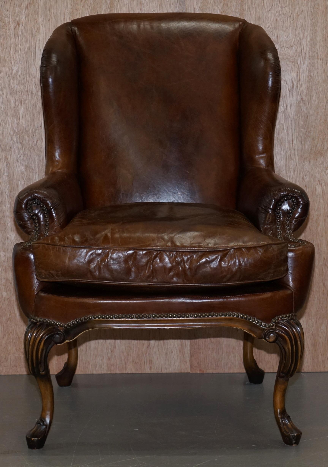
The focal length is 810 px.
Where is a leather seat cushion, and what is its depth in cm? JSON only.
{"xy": [161, 247], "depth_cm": 182.4}
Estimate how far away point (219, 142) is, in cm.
236.2
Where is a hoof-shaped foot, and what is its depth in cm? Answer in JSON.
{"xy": [288, 431], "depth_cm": 193.1}
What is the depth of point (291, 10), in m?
2.458
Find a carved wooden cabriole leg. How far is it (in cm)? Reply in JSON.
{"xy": [285, 371], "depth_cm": 190.7}
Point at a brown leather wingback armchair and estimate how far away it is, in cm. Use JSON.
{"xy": [160, 193], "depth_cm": 234.3}
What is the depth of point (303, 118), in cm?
248.5
